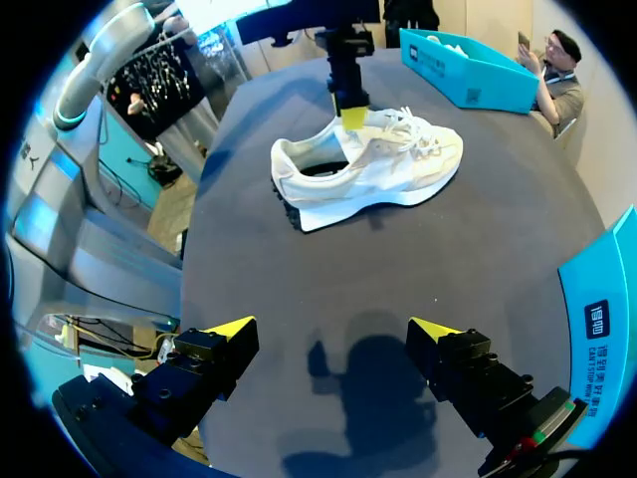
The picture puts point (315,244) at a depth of 0.287 m.
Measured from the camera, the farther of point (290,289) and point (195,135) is point (195,135).
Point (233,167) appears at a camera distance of 0.398 m.
